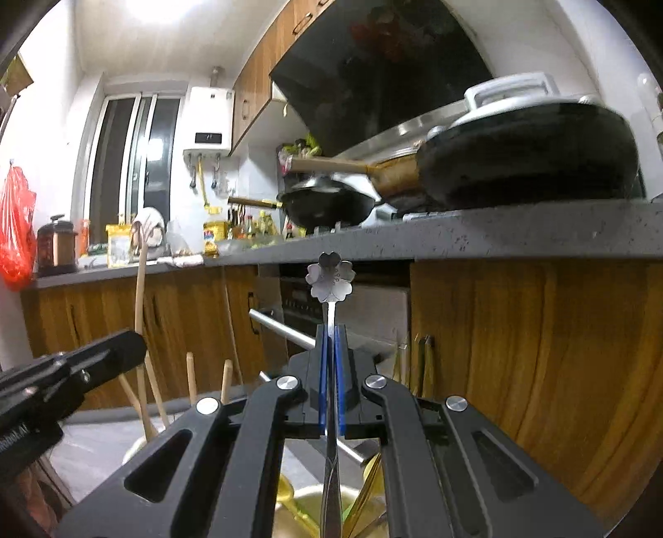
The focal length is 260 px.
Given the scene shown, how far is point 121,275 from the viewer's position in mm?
861

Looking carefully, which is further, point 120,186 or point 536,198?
point 120,186

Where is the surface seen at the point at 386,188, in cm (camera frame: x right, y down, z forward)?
(13.5, -19.2, 56.1)

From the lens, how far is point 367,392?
76 mm

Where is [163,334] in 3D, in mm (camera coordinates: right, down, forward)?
(-780, 296, 994)

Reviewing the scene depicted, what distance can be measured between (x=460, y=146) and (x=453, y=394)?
10.79 inches

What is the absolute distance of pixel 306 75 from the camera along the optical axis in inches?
34.49

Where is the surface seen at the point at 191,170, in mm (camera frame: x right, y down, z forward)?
(-965, -714, 1511)

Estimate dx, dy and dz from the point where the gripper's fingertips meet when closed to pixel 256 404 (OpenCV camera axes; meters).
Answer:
(-0.023, 0.004, -0.062)

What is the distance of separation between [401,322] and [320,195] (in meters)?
0.625

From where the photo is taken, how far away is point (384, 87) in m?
0.751

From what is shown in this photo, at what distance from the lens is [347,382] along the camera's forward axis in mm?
81

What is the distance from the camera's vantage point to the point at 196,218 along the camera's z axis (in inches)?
59.95

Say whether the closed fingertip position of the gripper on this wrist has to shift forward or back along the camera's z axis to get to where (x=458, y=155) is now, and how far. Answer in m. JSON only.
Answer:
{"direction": "forward", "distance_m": 0.052}

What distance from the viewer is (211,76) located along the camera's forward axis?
144.1 centimetres

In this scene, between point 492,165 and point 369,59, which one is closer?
point 492,165

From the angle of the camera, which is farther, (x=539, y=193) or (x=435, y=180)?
(x=435, y=180)

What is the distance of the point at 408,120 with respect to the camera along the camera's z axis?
31.24 inches

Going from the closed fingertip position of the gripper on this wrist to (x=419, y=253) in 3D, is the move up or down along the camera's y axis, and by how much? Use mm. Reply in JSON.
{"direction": "up", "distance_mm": 55}

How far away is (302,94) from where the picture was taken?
0.970 m

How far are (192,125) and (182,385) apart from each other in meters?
1.608

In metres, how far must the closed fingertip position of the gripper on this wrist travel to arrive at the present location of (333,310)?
0.017

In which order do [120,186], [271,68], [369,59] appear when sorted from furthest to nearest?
[120,186]
[271,68]
[369,59]

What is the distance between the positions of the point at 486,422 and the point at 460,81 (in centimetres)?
90.4

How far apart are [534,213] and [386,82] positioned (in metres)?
0.868

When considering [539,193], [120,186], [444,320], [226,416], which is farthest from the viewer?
[120,186]

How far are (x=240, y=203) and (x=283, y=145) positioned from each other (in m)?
0.912
